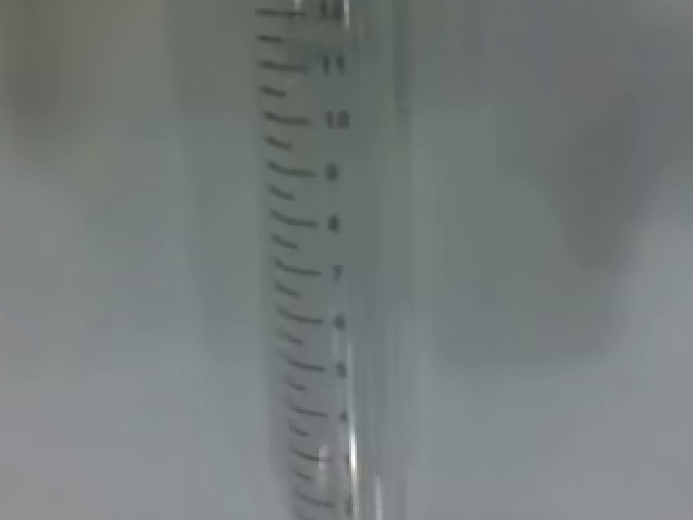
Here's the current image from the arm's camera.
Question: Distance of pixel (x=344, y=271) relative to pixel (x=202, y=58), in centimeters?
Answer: Measured in 3D, the distance from pixel (x=202, y=58) to pixel (x=344, y=271) is 3.4 cm.

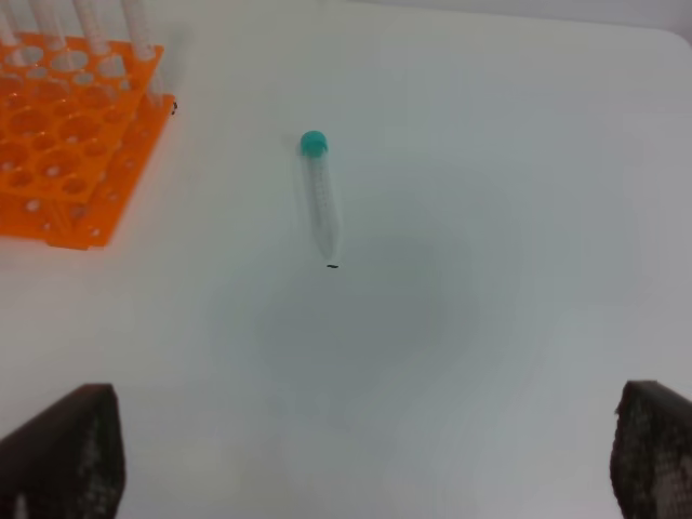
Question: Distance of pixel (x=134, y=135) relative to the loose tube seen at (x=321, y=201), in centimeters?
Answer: Measured in 3D, the distance from the loose tube seen at (x=321, y=201) to pixel (x=134, y=135) is 15.7 cm.

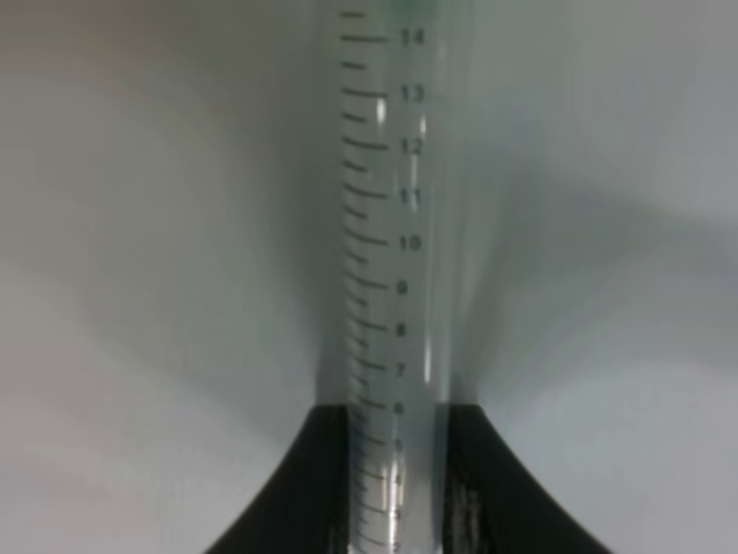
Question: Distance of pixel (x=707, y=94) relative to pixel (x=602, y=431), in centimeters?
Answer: Measured in 3D, the distance from pixel (x=602, y=431) to pixel (x=707, y=94) is 5.6 cm.

